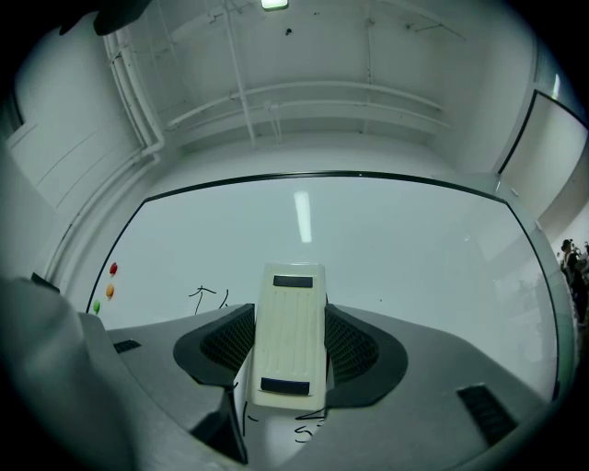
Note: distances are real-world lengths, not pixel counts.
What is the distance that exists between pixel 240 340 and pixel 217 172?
140.1cm

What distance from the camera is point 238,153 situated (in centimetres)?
132.7

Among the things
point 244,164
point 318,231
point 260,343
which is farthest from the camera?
point 244,164

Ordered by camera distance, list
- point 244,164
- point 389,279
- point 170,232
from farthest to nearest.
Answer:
point 244,164
point 170,232
point 389,279

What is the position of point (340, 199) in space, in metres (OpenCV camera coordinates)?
(0.072, -0.055, 0.201)

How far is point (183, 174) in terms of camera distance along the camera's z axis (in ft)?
4.133

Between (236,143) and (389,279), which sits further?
(236,143)

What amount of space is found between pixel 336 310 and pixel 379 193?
200 millimetres

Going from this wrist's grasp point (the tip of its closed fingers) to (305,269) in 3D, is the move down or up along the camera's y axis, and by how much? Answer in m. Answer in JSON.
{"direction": "up", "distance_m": 0.027}

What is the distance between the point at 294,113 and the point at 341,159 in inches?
34.74

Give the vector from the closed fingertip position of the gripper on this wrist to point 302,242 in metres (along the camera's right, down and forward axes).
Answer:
(0.018, -0.044, 0.058)

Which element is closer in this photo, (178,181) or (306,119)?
(178,181)

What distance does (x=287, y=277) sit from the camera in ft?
0.332

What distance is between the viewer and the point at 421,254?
13.3cm

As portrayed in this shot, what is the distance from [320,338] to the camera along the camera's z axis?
8.4 cm

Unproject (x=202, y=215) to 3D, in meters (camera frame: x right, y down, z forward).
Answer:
(-0.160, -0.035, 0.221)

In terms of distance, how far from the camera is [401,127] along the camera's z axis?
4.158ft

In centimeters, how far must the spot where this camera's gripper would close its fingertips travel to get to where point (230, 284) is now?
7.2

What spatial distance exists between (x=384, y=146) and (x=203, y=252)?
5.994ft

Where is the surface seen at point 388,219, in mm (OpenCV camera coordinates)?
(133, -22, 169)

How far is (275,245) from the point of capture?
0.548 ft

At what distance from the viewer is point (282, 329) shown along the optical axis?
0.088 metres

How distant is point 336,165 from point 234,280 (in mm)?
1107

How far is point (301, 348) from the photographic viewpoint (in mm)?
80

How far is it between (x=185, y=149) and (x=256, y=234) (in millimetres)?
2612

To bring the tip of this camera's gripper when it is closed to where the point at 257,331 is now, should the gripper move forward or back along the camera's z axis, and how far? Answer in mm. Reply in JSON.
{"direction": "back", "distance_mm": 19}

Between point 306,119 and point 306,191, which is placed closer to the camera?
point 306,191
